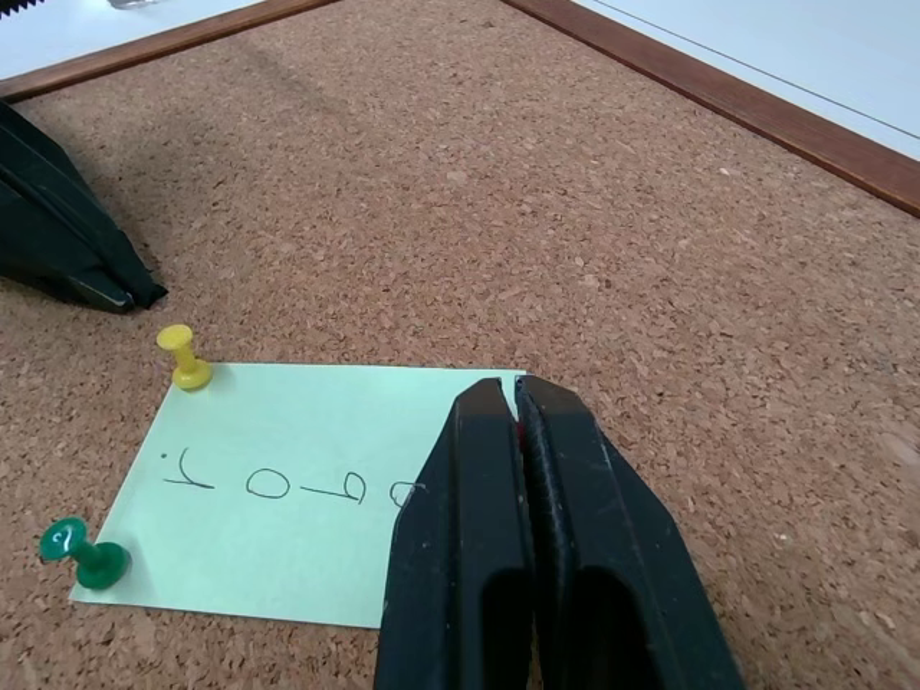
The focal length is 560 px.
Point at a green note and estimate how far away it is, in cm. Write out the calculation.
Pixel: (266, 488)
Edge pixels: (285, 618), (308, 366)
Size in pixels = √((308 - 285)² + (618 - 366)²) = 253 px
Real size ≈ 5.1 cm
Depth = focal length × real size / size in pixels = 560 × 5.1 / 253 = 11.3 cm
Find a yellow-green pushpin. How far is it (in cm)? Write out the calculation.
Pixel: (104, 561)
Edge pixels: (48, 530), (119, 578)
Size in pixels = √((119 - 48)² + (578 - 530)²) = 86 px
Real size ≈ 1.5 cm
Depth = focal length × real size / size in pixels = 560 × 1.5 / 86 = 9.8 cm
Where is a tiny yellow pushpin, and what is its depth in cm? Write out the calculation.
Pixel: (193, 373)
Edge pixels: (171, 325), (197, 387)
Size in pixels = √((197 - 171)² + (387 - 325)²) = 67 px
Real size ≈ 1.5 cm
Depth = focal length × real size / size in pixels = 560 × 1.5 / 67 = 12.5 cm
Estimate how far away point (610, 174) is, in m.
0.158
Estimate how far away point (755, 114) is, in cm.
16.9
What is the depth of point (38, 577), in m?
0.099
